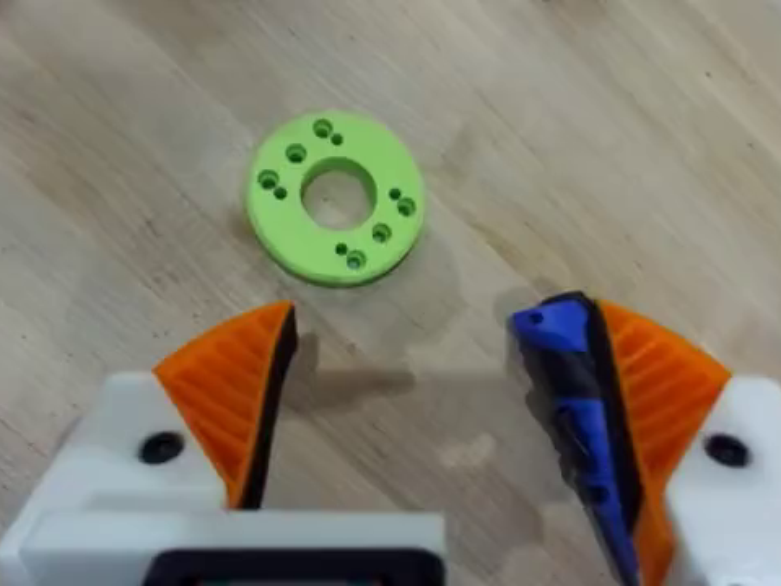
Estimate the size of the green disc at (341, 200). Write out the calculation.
Real size ≈ 8.8 cm
Edge pixels: (251, 170), (421, 227)
Apparent size = sqrt((421 - 251)^2 + (227 - 170)^2) = 179 px
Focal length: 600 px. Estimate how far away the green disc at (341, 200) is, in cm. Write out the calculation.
Distance = focal length * real size / apparent size = 600 * 8.8 / 179 = 29.5 cm
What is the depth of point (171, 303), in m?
0.29
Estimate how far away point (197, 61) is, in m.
0.31
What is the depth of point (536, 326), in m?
0.30
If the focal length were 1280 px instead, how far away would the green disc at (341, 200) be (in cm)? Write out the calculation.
Distance = focal length * real size / apparent size = 1280 * 8.8 / 179 = 62.9 cm
